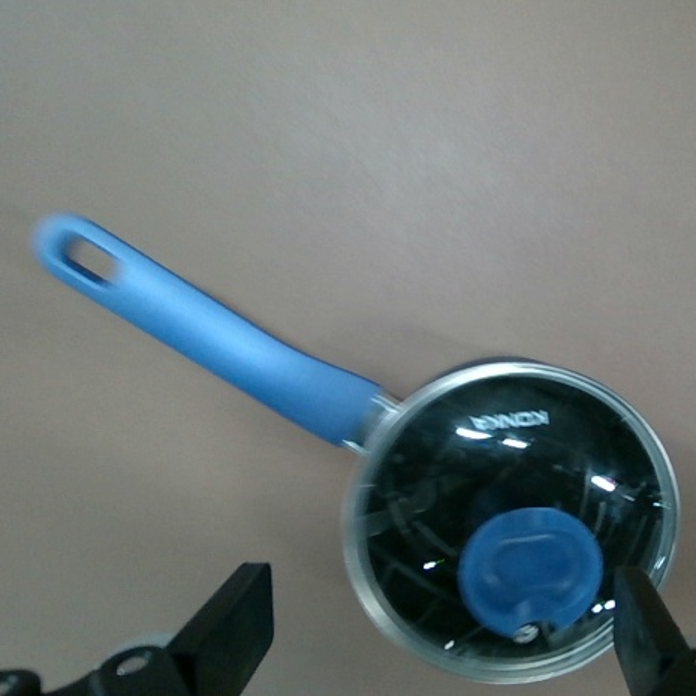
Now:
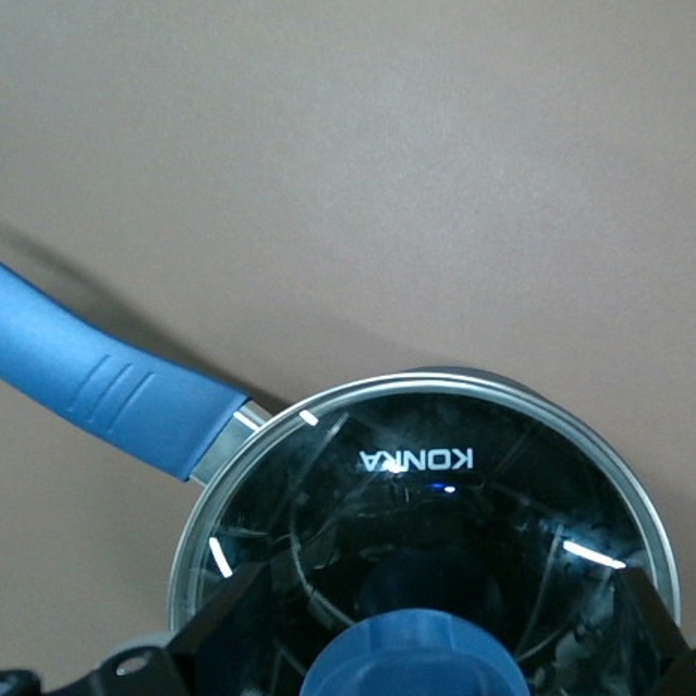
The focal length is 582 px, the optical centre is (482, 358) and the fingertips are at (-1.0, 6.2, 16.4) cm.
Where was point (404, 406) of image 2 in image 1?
[499, 385]
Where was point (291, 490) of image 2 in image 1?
[424, 445]
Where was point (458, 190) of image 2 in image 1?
[500, 226]
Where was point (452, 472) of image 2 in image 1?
[535, 427]
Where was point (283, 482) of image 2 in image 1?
[419, 441]
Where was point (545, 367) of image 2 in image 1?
[569, 353]
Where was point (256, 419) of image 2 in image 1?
[384, 400]
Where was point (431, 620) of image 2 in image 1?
[539, 509]
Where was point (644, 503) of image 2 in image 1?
[656, 444]
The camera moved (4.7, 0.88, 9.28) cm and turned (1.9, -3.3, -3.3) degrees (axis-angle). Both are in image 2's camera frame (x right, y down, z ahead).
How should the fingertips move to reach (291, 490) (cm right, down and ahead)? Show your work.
In image 1: (424, 445)
Lens distortion: small
With the camera's turn undone = (424, 445) rotated by (-1.9, 3.3, 3.3) degrees = (452, 462)
Shift in x = 452 − 291 = 161 px
Pixels from centre = 452 − 482 = -30 px
Depth = (focal length × move right − pixels from centre × move ahead) ÷ shift = (582 × 4.7 − (-30) × 9.28) ÷ 161 = (2735.4 − (-278.4)) ÷ 161 = 3013.8 ÷ 161 = 18.7 cm
Right of the camera = (x − centre x) × depth ÷ focal length = (291 − 482) × 18.7 ÷ 582 = -6.1 cm
Down from the camera = (y − centre y) × depth ÷ focal length = (490 − 358) × 18.7 ÷ 582 = 4.2 cm
Offset = (right, down, depth) − fingertips = (-6.1, 4.2, 18.7) − (-1.0, 6.2, 16.4) = (-5.1, -2.0, 2.3) cm
Between the fingers? no
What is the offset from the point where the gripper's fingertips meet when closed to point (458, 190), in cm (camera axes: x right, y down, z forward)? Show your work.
In image 1: (500, 226)
Lens distortion: small
With the camera's turn undone = (500, 226) rotated by (-1.9, 3.3, 3.3) degrees = (540, 248)
Shift in x = 540 − 458 = 82 px
Pixels from centre = 540 − 482 = 58 px
Depth = (focal length × move right − pixels from centre × move ahead) ÷ shift = (582 × 4.7 − 58 × 9.28) ÷ 82 = (2735.4 − 538.24) ÷ 82 = 2197.16 ÷ 82 = 26.8 cm
Right of the camera = (x − centre x) × depth ÷ focal length = (458 − 482) × 26.8 ÷ 582 = -1.1 cm
Down from the camera = (y − centre y) × depth ÷ focal length = (190 − 358) × 26.8 ÷ 582 = -7.7 cm
Offset = (right, down, depth) − fingertips = (-1.1, -7.7, 26.8) − (-1.0, 6.2, 16.4) = (-0.1, -13.9, 10.4) cm
Between the fingers? no
